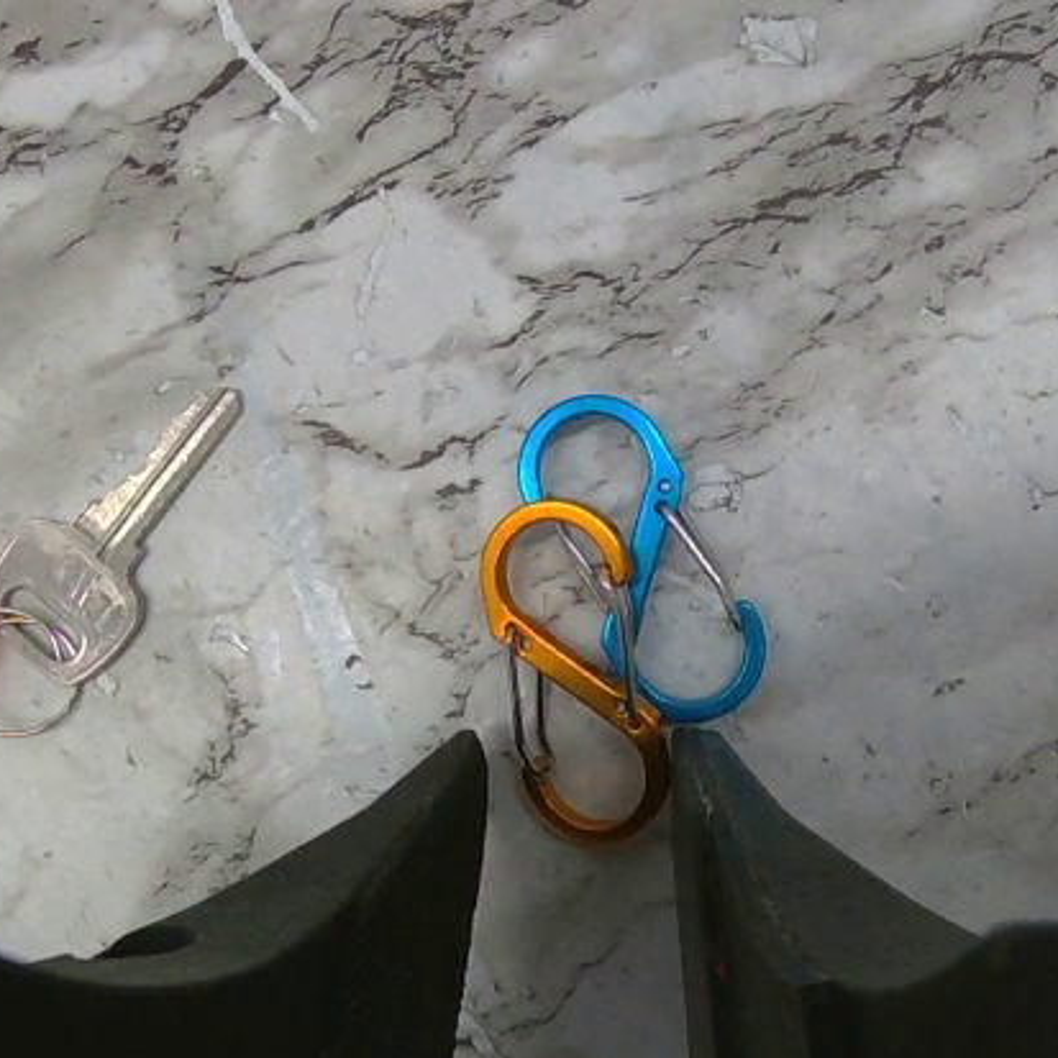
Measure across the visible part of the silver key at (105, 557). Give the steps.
Real span: about 4.6 cm
Opposite edges: (16, 646), (221, 442)
Apparent span = sqrt((221 - 16)^2 + (646 - 442)^2) = 289 px
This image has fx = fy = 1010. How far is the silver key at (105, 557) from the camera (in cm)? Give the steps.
Distance from the camera = focal length * real span / apparent span = 1010 * 4.6 / 289 = 16.1 cm
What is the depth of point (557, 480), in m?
0.153
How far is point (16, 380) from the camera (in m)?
0.157
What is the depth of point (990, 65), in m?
0.149
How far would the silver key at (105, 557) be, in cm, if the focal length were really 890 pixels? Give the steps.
Distance from the camera = focal length * real span / apparent span = 890 * 4.6 / 289 = 14.2 cm
